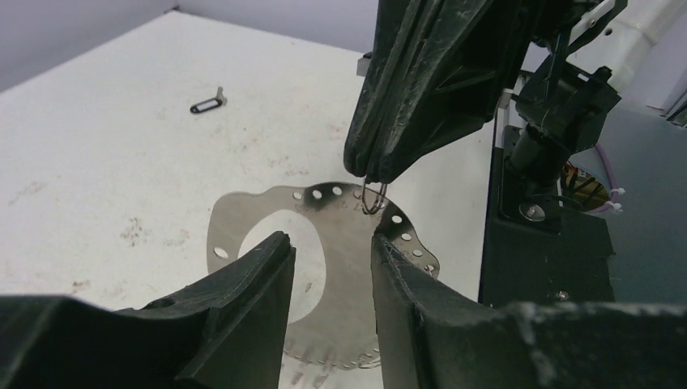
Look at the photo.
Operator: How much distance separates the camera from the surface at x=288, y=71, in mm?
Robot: The surface at x=288, y=71 sits about 612 millimetres away.
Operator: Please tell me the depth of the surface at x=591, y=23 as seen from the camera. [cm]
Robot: I'd say 23 centimetres.
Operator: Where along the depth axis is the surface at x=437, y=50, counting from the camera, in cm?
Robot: 12 centimetres.
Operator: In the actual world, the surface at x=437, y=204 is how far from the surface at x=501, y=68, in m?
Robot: About 0.28 metres, straight-line.
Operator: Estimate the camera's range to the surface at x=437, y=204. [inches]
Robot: About 17 inches.
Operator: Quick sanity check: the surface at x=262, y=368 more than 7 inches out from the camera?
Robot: Nope
